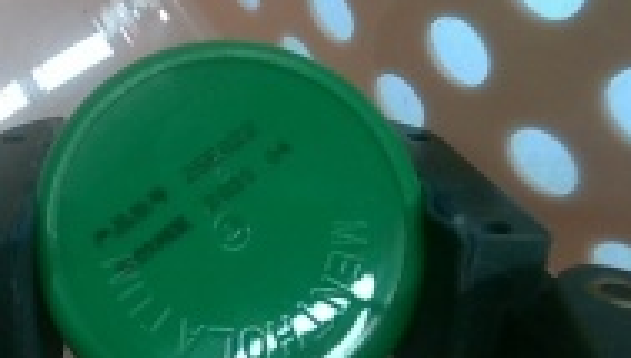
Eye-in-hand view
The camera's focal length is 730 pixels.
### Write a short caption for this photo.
Green round lid between dark gripper parts

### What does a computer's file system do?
It organizes how files are stored, named and found on a storage drive.

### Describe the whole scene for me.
A round green lid with raised and printed lettering is seen close up, with dark gripper parts on both sides. Behind it is a brown surface with pale blue-white oval spots, and a shiny, pale area is at the upper left.

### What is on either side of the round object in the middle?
Dark gripper parts are next to it on the left and right.

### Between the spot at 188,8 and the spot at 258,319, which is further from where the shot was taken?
I think the spot at 188,8.

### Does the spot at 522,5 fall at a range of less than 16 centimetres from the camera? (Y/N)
Y

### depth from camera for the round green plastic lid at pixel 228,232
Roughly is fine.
Depth: 7 centimetres.

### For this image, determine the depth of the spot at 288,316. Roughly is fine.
Around 6 centimetres.

